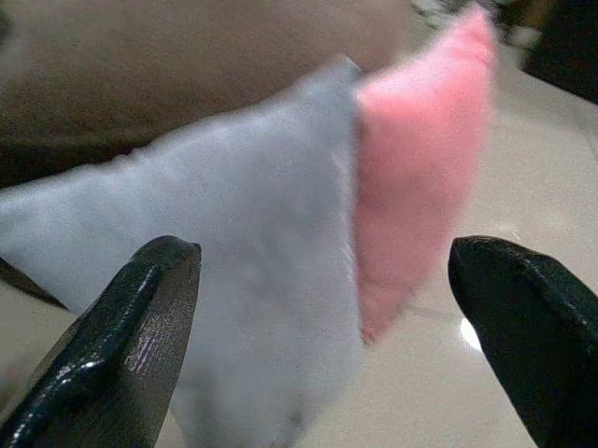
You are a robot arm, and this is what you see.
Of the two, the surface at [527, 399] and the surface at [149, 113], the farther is the surface at [149, 113].
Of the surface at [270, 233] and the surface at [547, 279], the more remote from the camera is the surface at [270, 233].
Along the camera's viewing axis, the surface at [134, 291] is 6.7cm out.
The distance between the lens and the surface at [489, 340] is 8.7cm.
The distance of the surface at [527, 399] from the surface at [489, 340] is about 1.5cm.
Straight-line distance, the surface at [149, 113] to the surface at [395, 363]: 46.6cm.
